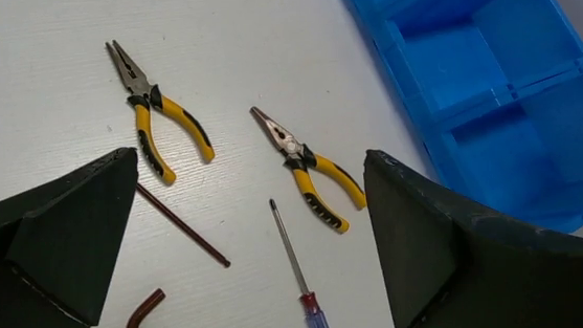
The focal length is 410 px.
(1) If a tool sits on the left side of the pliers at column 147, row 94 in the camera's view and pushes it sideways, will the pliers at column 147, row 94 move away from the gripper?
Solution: No
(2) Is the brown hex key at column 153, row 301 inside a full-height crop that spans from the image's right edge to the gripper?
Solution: No
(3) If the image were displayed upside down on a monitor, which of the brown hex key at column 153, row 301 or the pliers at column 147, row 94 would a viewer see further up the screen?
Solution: The brown hex key
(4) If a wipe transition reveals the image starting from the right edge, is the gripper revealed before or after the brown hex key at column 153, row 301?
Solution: Before
